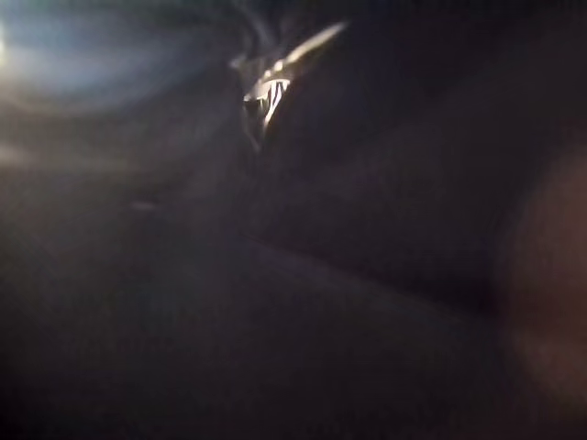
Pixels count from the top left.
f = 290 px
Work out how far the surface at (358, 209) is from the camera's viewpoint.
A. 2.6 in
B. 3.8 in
A.
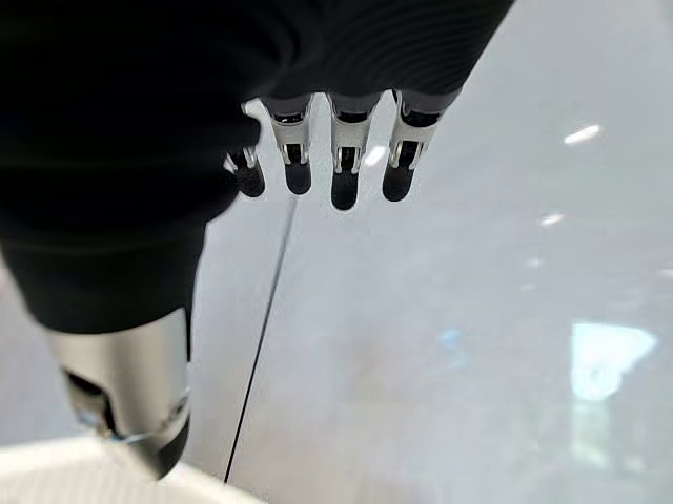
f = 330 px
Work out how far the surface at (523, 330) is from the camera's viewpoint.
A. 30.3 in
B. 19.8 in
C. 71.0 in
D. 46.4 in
B.
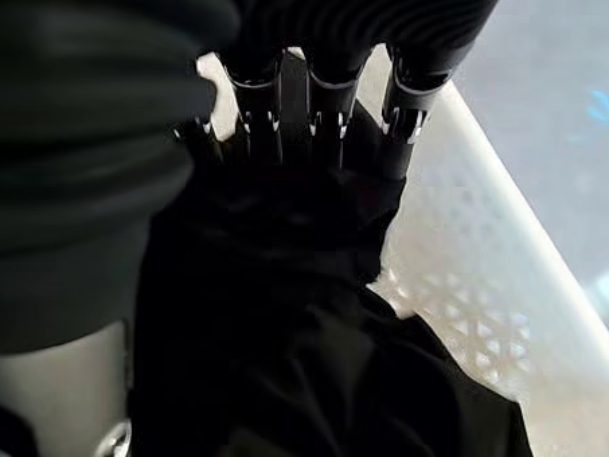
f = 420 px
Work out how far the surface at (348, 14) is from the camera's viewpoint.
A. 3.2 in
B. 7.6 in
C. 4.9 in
A.
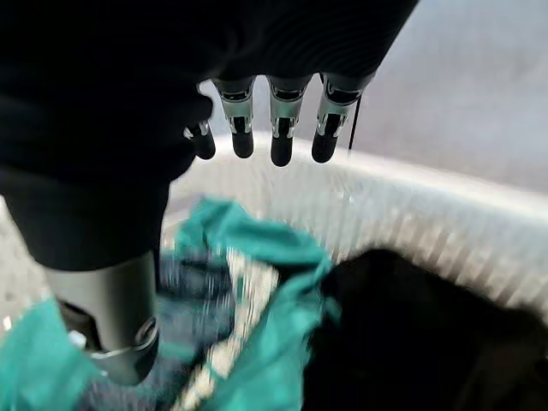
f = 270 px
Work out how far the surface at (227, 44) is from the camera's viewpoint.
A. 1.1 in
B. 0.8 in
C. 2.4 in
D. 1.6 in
C.
